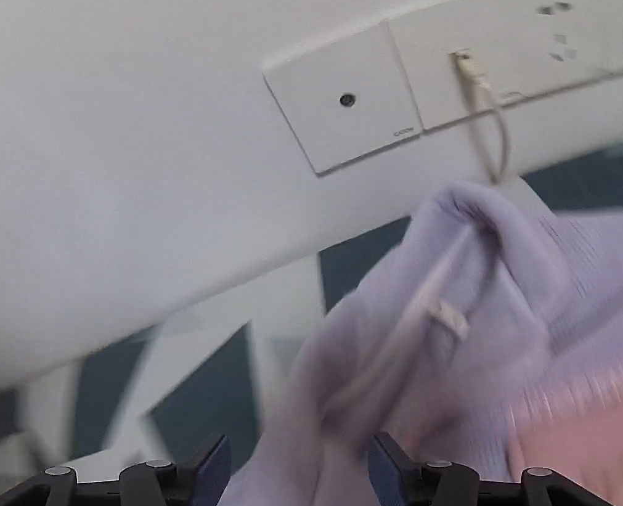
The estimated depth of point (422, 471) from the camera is nine centimetres.
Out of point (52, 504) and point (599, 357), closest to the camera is point (52, 504).
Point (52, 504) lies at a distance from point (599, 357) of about twenty-four centimetres.
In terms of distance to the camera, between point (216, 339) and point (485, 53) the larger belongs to point (216, 339).
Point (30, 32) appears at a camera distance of twenty-three centimetres.
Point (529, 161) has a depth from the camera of thirty-three centimetres.
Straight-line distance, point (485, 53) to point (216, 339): twenty-nine centimetres.
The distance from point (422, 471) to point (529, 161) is thirty-one centimetres.
